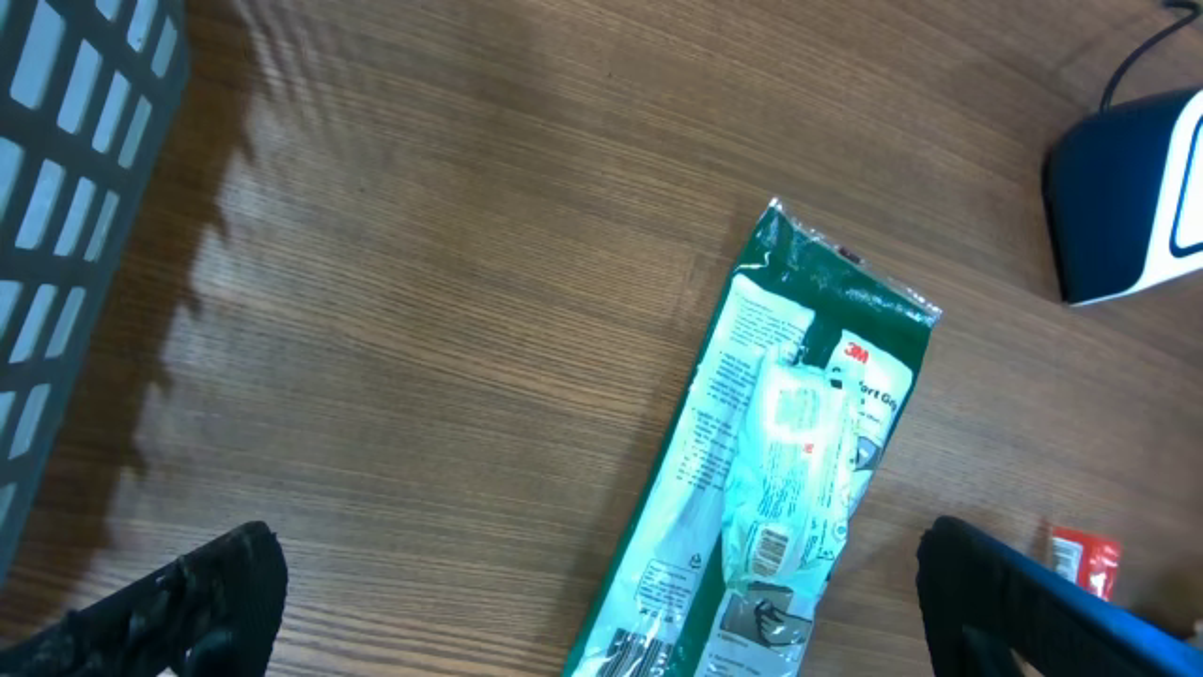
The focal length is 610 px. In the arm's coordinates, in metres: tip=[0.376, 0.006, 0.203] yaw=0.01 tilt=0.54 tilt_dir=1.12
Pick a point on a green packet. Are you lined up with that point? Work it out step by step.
Green packet: pixel (670, 623)
Going straight down, the gripper lands at: (489, 415)
Gap right in the picture ≈ 0.091 m
Gap up in the picture ≈ -0.107 m
Picture right, in the arm's axes = (cos(yaw), sin(yaw)) = (cos(0.01), sin(0.01)) = (1.000, 0.010)
Picture up, in the arm's axes = (-sin(yaw), cos(yaw)) = (-0.010, 1.000)
Move = gap right * picture right + gap up * picture up = 0.091 * (1.000, 0.010) + (-0.107) * (-0.010, 1.000) = (0.092, -0.106) m
New position = tip + move = (0.376, 0.006) + (0.092, -0.106) = (0.468, -0.100) m
Distance to move = sqrt(0.092^2 + (-0.106)^2) = 0.140 m
Lined up (within 0.02 m)? 0.140 >= 0.02, so no
